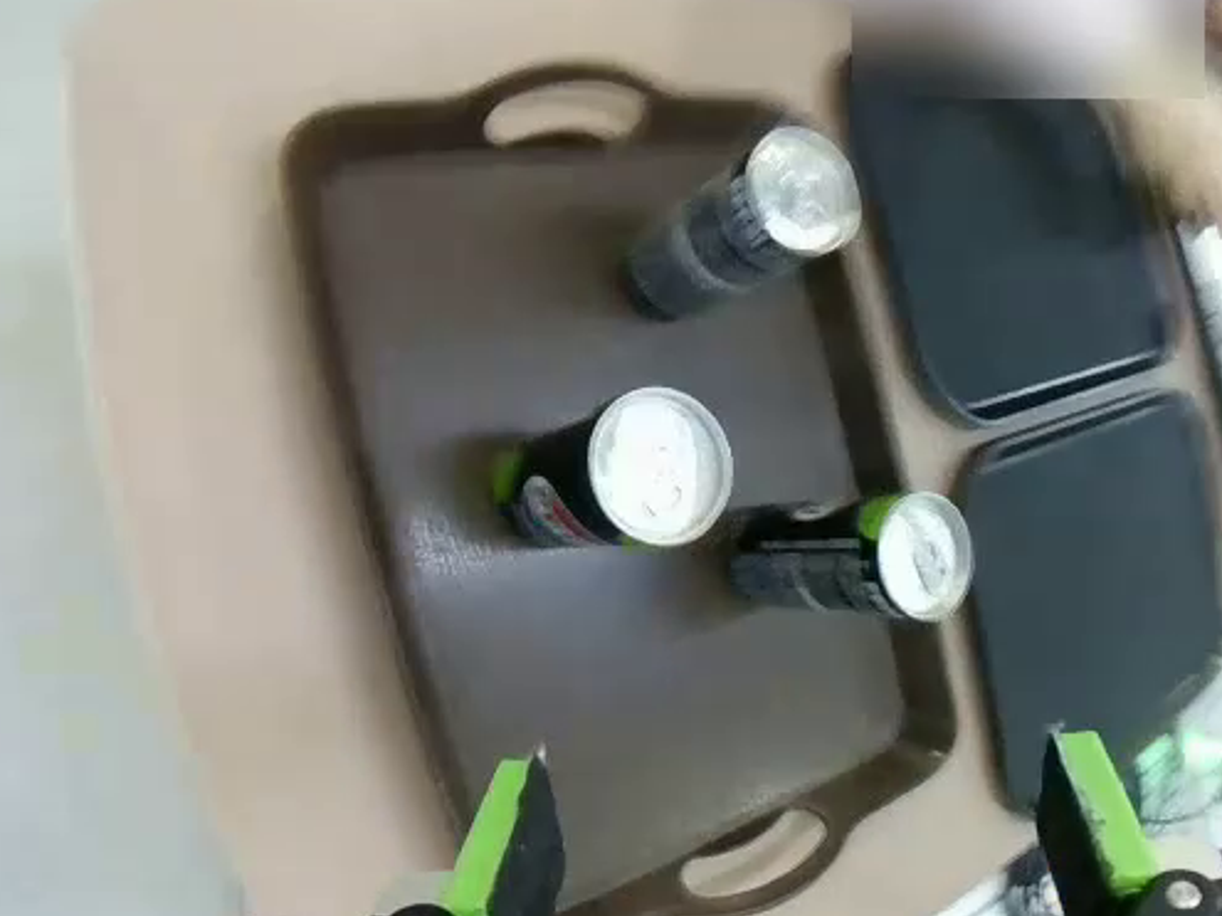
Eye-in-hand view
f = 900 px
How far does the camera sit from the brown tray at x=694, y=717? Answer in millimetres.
428 mm.
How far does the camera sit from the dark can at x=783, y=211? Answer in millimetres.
332 mm.
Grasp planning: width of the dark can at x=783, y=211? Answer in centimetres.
5 cm.
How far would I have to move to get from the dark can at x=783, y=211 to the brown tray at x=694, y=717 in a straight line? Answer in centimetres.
24 cm.
